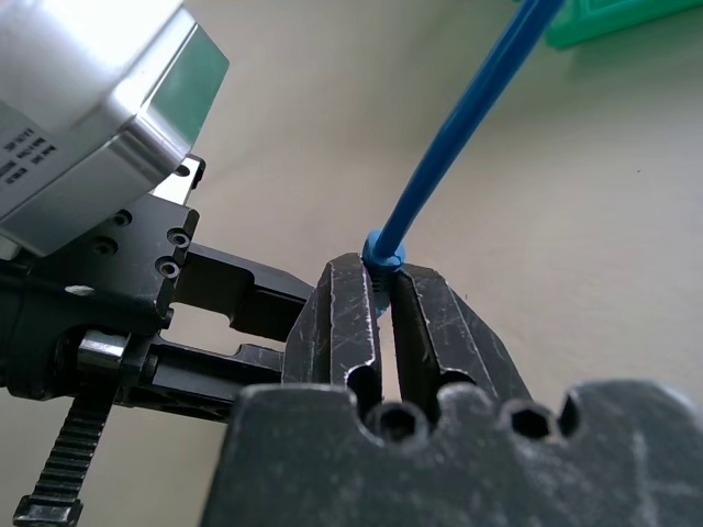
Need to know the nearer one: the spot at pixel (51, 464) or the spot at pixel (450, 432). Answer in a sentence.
Of the spot at pixel (51, 464) and the spot at pixel (450, 432), nearest the camera position is the spot at pixel (450, 432).

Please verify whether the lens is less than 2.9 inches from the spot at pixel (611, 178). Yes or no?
No

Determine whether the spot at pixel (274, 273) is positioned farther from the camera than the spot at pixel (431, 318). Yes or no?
Yes

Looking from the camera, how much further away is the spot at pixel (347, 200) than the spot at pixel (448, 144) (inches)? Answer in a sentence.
How much farther the spot at pixel (347, 200) is than the spot at pixel (448, 144) from the camera: 4.7 inches.

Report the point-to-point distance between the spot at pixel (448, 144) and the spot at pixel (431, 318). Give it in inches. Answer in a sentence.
The distance from the spot at pixel (448, 144) to the spot at pixel (431, 318) is 1.1 inches.

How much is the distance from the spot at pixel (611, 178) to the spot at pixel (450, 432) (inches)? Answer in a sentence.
Taking depth into account, the spot at pixel (611, 178) and the spot at pixel (450, 432) are 5.5 inches apart.

